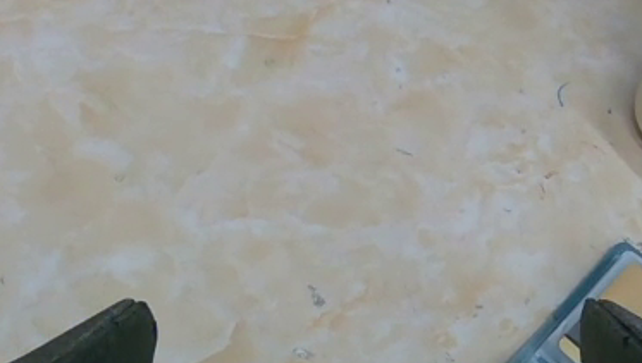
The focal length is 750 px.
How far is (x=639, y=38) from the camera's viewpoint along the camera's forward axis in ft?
1.425

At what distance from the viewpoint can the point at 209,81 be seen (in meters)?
0.362

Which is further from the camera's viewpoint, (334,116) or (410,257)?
(334,116)

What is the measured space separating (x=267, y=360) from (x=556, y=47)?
9.95 inches

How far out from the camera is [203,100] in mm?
354

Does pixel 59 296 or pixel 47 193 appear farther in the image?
pixel 47 193

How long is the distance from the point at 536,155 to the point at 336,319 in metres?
0.140

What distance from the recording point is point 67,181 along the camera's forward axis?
314mm

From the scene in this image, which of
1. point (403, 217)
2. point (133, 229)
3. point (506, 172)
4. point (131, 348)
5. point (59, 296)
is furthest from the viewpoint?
point (506, 172)

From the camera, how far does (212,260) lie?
300mm

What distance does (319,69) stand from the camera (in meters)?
0.378

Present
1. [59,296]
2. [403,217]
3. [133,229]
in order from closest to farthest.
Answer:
[59,296] < [133,229] < [403,217]

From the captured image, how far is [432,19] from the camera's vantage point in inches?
16.39

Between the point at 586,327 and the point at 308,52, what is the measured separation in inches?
10.52

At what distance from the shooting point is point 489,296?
30.7cm

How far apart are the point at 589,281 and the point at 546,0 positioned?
7.80 inches

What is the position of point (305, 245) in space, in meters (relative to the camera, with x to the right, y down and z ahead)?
(-0.006, 0.027, 0.311)

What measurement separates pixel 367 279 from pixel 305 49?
0.138m

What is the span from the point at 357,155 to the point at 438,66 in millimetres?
81

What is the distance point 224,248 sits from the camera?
304mm

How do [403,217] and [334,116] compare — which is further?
[334,116]

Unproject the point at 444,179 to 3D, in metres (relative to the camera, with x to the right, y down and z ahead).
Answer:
(0.058, -0.001, 0.344)

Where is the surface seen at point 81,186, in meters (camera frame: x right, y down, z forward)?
(-0.099, 0.003, 0.314)
